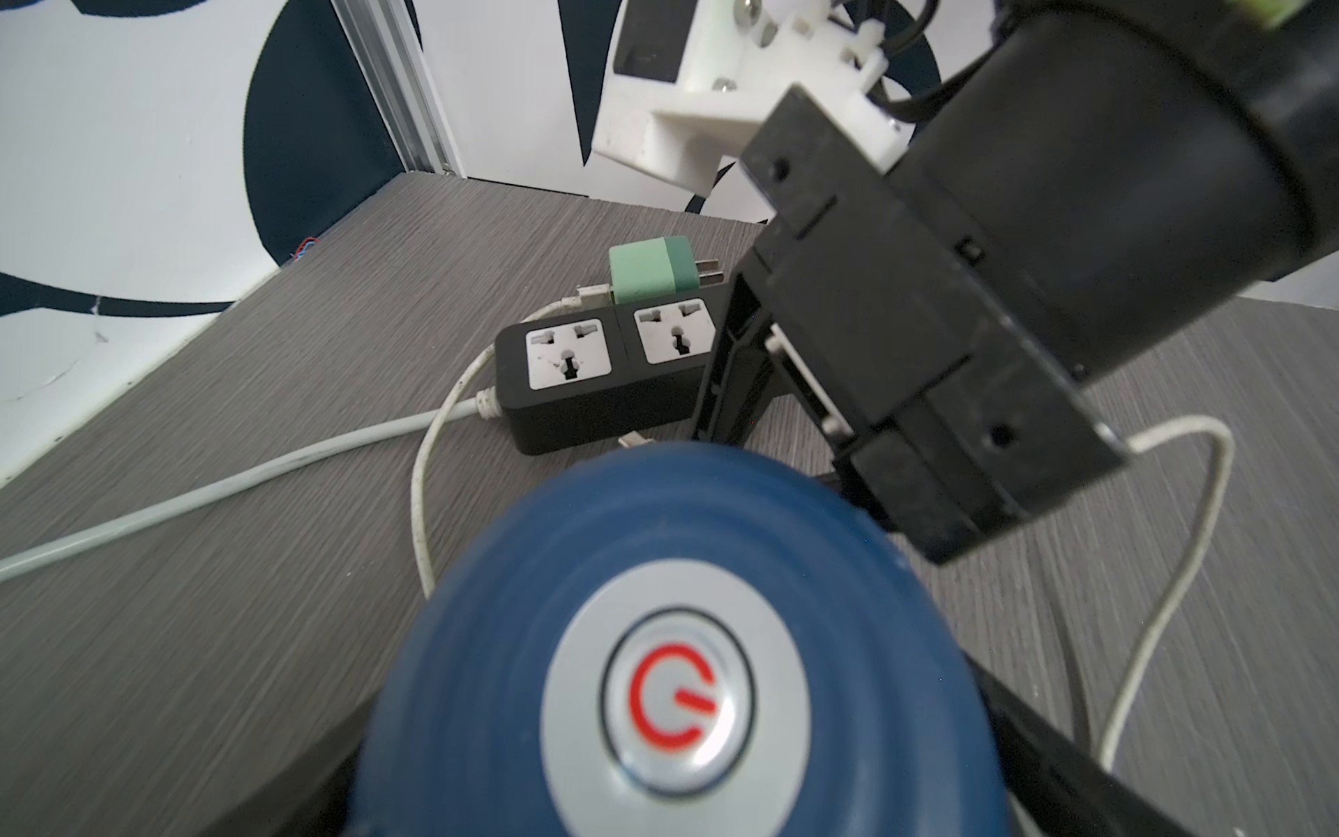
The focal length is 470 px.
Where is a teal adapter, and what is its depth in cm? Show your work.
Pixel: (653, 278)
Edge pixels: (610, 276), (694, 260)
Size in pixels = sqrt((694 - 610)**2 + (276 - 260)**2) = 86 px
Actual size ~ 4.6 cm
Depth = focal length * actual size / size in pixels = 470 * 4.6 / 86 = 25.1 cm
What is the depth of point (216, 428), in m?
0.221
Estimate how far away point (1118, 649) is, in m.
0.160
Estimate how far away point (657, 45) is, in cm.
12.5
